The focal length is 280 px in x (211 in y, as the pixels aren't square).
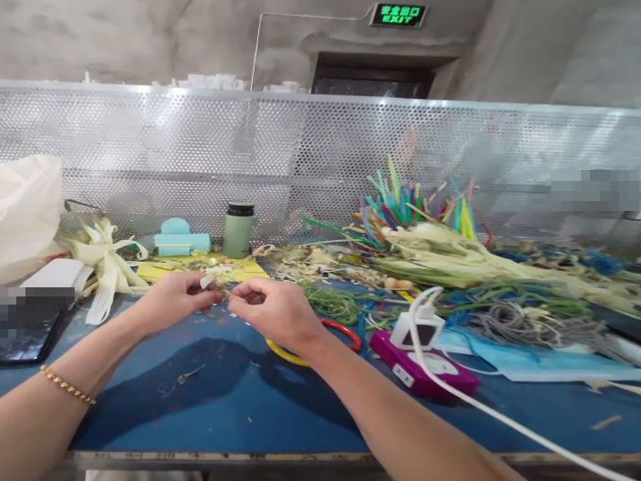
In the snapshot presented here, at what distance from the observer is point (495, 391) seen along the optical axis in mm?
406

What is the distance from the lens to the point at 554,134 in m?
1.00

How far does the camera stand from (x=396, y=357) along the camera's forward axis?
387 mm

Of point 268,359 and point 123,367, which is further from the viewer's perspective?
point 268,359

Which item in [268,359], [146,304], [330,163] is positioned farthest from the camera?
[330,163]

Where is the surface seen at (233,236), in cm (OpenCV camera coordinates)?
(-20.7, -1.4, 69.4)

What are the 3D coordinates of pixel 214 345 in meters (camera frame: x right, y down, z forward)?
(-0.129, 0.182, 0.343)

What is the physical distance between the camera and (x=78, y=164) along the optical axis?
529mm

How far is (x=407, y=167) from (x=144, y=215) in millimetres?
693

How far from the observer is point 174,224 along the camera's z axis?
680 millimetres

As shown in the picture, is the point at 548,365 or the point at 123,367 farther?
the point at 548,365

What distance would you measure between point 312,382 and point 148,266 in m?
0.43

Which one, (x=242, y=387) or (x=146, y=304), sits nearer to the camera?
(x=146, y=304)

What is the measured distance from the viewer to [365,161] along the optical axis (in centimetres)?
83.4

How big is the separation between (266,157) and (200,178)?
7.44 inches

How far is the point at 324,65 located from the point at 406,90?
781mm

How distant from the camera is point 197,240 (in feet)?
2.21

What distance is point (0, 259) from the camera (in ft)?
0.97

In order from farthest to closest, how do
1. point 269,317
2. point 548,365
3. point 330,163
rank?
point 330,163 > point 548,365 > point 269,317

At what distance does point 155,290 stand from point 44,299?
0.896 feet

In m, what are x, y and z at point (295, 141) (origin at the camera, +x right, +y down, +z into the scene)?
(-0.065, -0.334, 0.771)

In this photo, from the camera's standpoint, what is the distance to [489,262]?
0.73 m

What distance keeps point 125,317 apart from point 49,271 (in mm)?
290
